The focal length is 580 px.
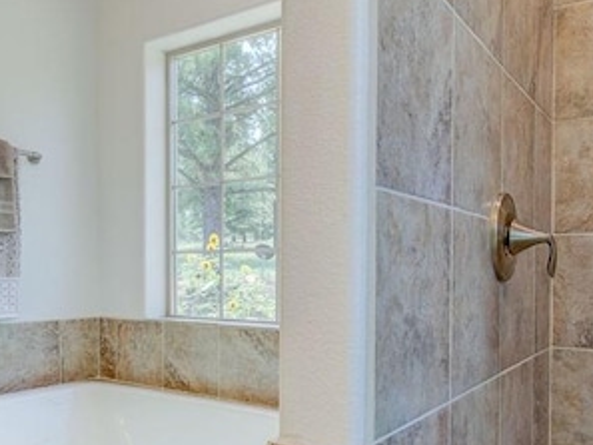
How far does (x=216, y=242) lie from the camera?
2530mm

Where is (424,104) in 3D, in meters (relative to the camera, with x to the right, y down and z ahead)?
(0.18, -0.16, 0.87)

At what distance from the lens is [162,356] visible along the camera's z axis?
8.27 feet

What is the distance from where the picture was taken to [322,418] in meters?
0.66

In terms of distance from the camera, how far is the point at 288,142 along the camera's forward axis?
2.37 feet

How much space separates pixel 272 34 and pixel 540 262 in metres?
1.43

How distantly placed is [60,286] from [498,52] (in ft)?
6.99

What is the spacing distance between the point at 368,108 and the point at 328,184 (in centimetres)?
10

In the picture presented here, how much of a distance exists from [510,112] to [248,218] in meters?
1.33

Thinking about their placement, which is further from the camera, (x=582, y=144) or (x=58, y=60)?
(x=58, y=60)

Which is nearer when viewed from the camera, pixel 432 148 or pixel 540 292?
pixel 432 148

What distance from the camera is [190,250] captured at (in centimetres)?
263

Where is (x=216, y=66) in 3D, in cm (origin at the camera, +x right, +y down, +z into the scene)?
(-35, -67, 263)

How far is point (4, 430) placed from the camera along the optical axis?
7.06ft

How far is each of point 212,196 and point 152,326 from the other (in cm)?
64

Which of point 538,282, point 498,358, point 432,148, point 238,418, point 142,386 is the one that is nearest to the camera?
point 432,148

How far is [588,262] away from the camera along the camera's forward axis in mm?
1666

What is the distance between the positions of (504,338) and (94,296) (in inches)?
81.8

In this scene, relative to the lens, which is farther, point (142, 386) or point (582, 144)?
point (142, 386)

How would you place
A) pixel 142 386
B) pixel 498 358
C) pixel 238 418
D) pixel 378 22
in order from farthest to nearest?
1. pixel 142 386
2. pixel 238 418
3. pixel 498 358
4. pixel 378 22

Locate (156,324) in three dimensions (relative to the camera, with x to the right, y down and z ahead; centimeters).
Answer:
(-63, 46, 256)

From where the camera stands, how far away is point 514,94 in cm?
135

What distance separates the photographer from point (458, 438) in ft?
3.16
